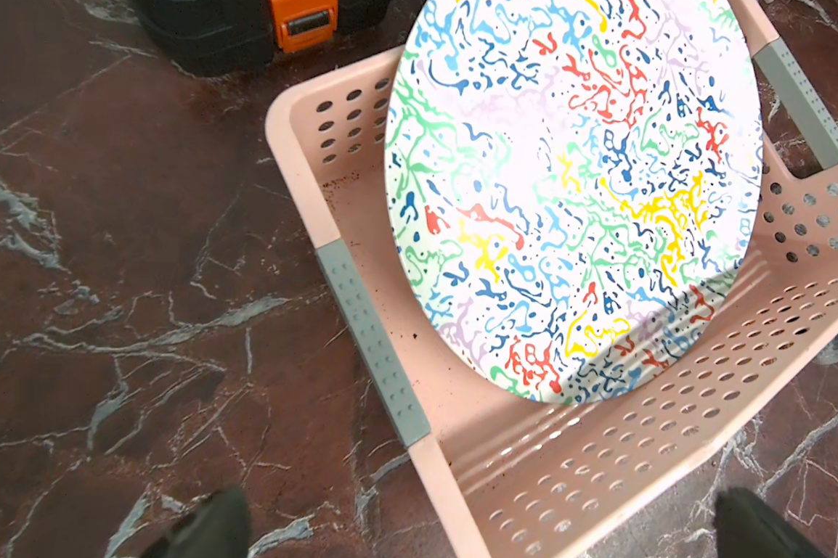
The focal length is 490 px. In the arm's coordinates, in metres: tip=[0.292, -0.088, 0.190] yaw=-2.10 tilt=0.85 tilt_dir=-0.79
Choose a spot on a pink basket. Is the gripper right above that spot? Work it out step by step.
Pink basket: at (535, 474)
Where the gripper would land: (409, 466)
Error right in the image ≈ 0.075 m
Error up in the image ≈ -0.011 m
Image right, in the arm's axes = (cos(yaw), sin(yaw)) = (cos(-2.10), sin(-2.10)) = (-0.505, -0.863)
Image up, in the arm's axes = (-sin(yaw), cos(yaw)) = (0.863, -0.505)
Move = error right · image right + error up · image up = 0.075 · (-0.505, -0.863) + (-0.011) · (0.863, -0.505) = (-0.047, -0.059) m
New position = tip + move = (0.292, -0.088) + (-0.047, -0.059) = (0.245, -0.147) m
Length of the move = √((-0.047)² + (-0.059)²) = 0.075 m
Lined up (within 0.02 m)? 0.075 ≥ 0.02, so no
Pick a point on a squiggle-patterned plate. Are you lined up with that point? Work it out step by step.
Squiggle-patterned plate: at (574, 163)
Where the gripper would land: (409, 466)
Error right in the image ≈ 0.090 m
Error up in the image ≈ 0.141 m
Image right, in the arm's axes = (cos(yaw), sin(yaw)) = (cos(-2.10), sin(-2.10)) = (-0.505, -0.863)
Image up, in the arm's axes = (-sin(yaw), cos(yaw)) = (0.863, -0.505)
Move = error right · image right + error up · image up = 0.090 · (-0.505, -0.863) + 0.141 · (0.863, -0.505) = (0.076, -0.149) m
New position = tip + move = (0.292, -0.088) + (0.076, -0.149) = (0.368, -0.237) m
Length of the move = √(0.076² + (-0.149)²) = 0.167 m
Lined up (within 0.02 m)? 0.167 ≥ 0.02, so no
